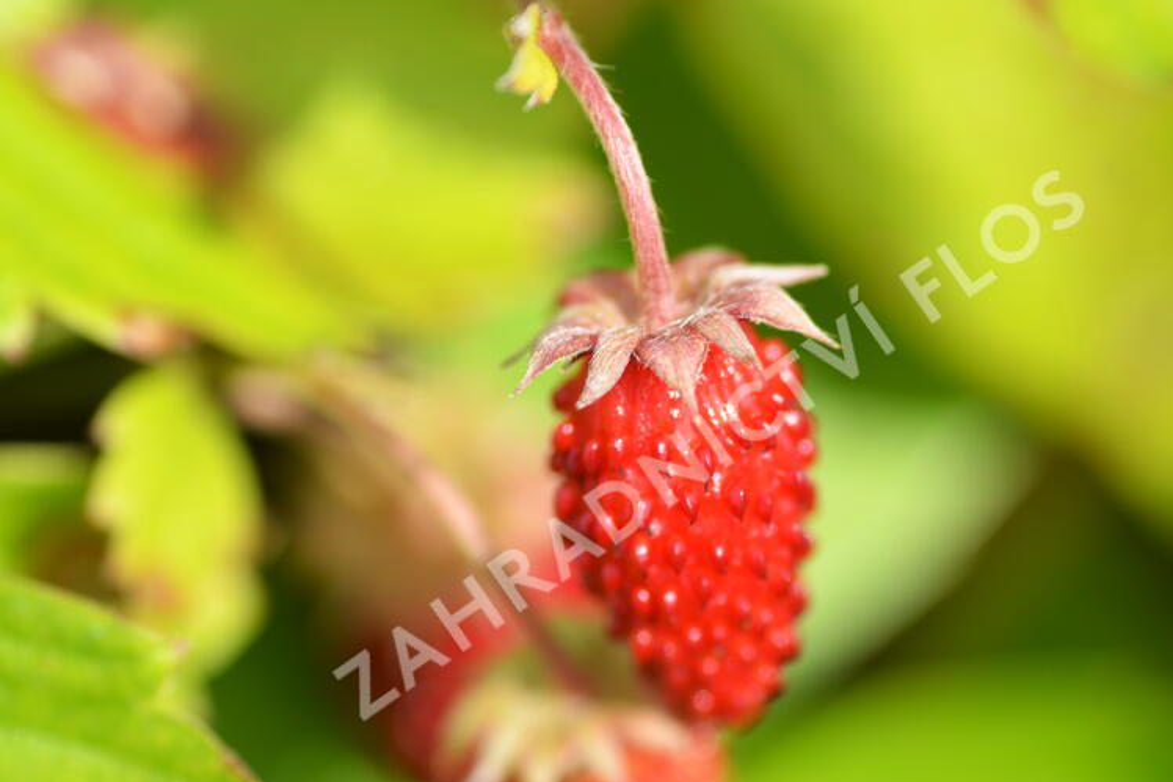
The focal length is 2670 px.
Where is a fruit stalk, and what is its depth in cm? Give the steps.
Position in the image: (617, 162)
Edge pixels: (544, 5), (673, 312)
Apparent size = √((673 - 544)² + (312 - 5)²) = 333 px
Actual size ≈ 1.4 cm
Depth = focal length · actual size / apparent size = 2670 · 1.4 / 333 = 11.2 cm
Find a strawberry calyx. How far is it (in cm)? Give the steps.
Position in the image: (687, 326)
Edge pixels: (530, 351), (825, 273)
Apparent size = √((825 - 530)² + (351 - 273)²) = 305 px
Actual size ≈ 1.3 cm
Depth = focal length · actual size / apparent size = 2670 · 1.3 / 305 = 11.4 cm
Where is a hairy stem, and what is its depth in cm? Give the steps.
Position in the image: (446, 510)
Edge pixels: (314, 369), (590, 691)
Apparent size = √((590 - 314)² + (691 - 369)²) = 424 px
Actual size ≈ 2.1 cm
Depth = focal length · actual size / apparent size = 2670 · 2.1 / 424 = 13.2 cm
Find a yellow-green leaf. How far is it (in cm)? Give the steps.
Position in the image: (179, 511)
Edge pixels: (148, 370), (214, 668)
Apparent size = √((214 - 148)² + (668 - 370)²) = 305 px
Actual size ≈ 1.6 cm
Depth = focal length · actual size / apparent size = 2670 · 1.6 / 305 = 14.0 cm
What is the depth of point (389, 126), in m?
0.16
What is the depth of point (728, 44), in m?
0.16
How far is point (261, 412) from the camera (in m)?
0.14
